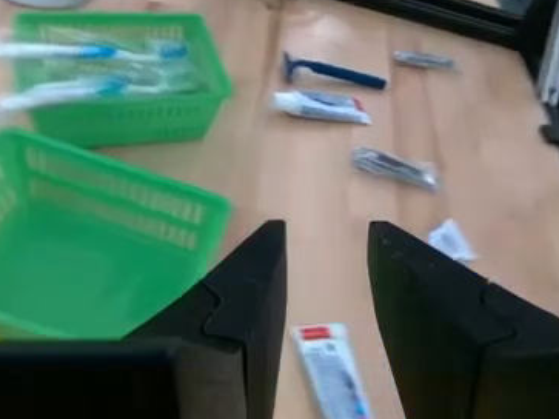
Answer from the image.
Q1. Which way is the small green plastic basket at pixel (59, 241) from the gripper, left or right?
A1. left

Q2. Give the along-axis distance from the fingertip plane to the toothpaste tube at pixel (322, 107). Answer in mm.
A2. 360 mm

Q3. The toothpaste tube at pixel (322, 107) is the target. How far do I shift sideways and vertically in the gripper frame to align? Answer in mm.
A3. right 24 mm / down 58 mm

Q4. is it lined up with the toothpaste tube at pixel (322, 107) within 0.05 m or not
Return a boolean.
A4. false

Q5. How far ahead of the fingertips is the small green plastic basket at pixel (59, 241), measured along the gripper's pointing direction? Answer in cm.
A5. 19.0 cm

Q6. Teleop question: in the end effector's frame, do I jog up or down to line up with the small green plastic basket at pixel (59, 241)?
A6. down

